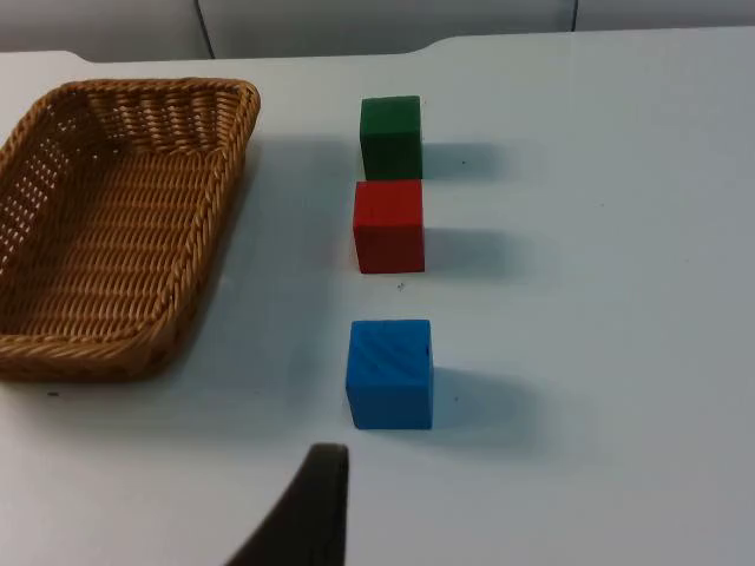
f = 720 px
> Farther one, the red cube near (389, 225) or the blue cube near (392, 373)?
The red cube.
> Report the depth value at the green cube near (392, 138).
566 mm.
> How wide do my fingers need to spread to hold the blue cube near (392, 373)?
50 mm.
